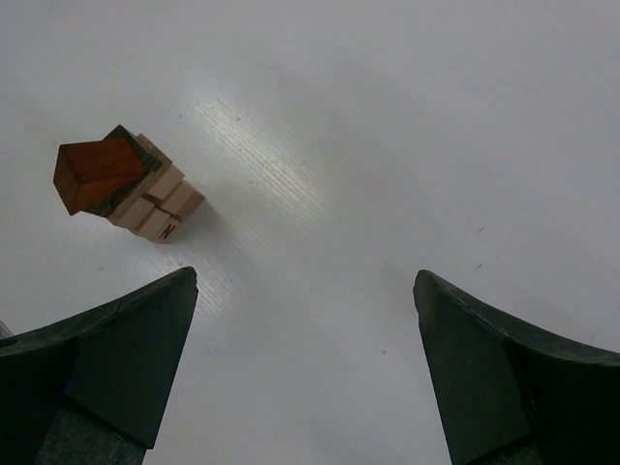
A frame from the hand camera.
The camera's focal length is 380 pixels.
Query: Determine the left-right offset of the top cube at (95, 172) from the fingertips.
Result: Centering the tool tip on the top cube at (95, 172) calls for a sideways translation of 5.6 inches to the left.
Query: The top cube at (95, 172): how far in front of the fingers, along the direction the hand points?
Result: Counting only the direction the gripper points, the top cube at (95, 172) is ahead of the jaw tips by 4.1 inches.
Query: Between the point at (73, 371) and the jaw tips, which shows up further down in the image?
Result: The point at (73, 371) is further down in the image.
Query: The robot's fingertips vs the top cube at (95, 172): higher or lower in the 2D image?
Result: The robot's fingertips are lower in the 2D image.
